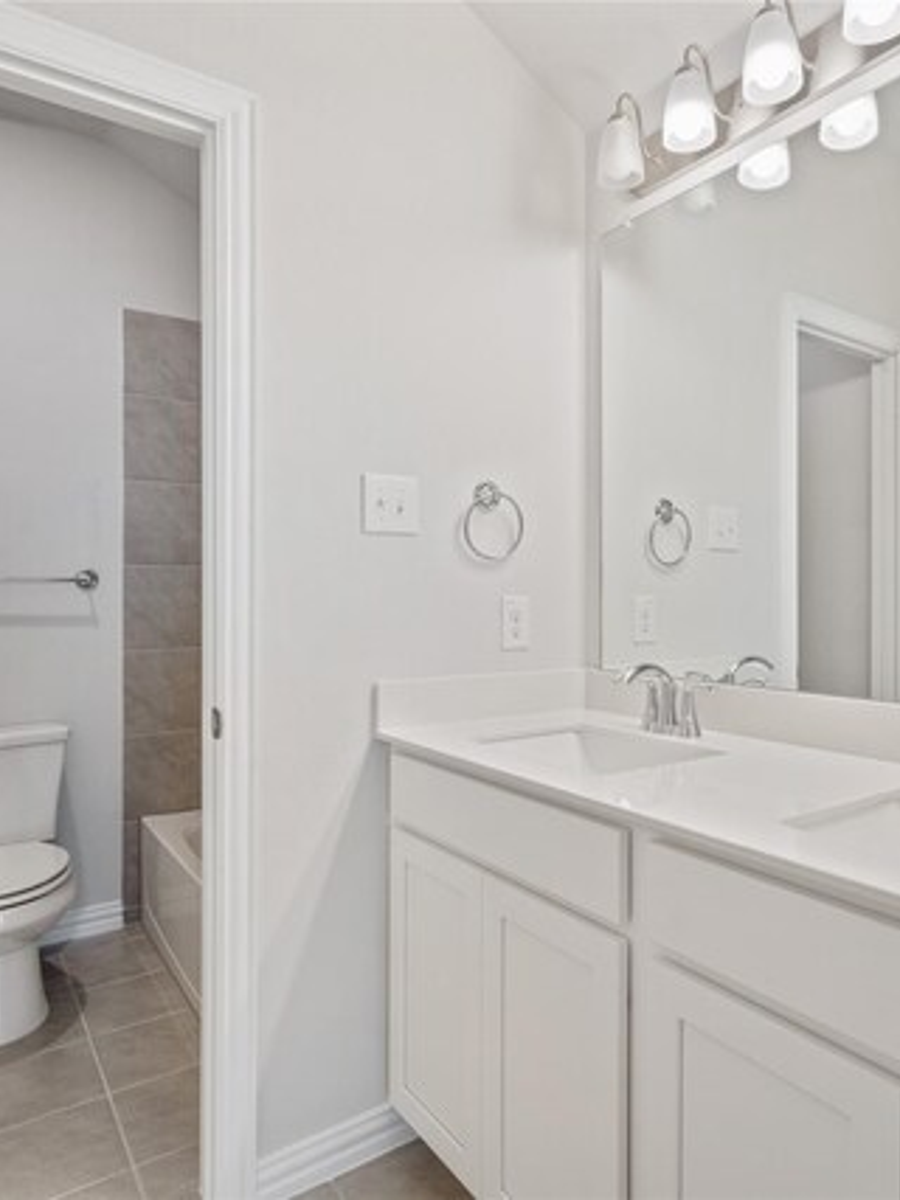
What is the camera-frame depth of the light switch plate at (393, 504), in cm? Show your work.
Edge pixels: (390, 474), (390, 535)
True size across the line of sight ~ 11.9 cm
Size in the image = 535 - 474 = 61 px
Focal length ~ 870 px
Depth = focal length * true size / size in the image = 870 * 11.9 / 61 = 169.7 cm
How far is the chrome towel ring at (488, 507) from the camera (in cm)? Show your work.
Edge pixels: (492, 480), (492, 565)
True size across the line of sight ~ 17.8 cm
Size in the image = 565 - 480 = 85 px
Depth = focal length * true size / size in the image = 870 * 17.8 / 85 = 182.2 cm
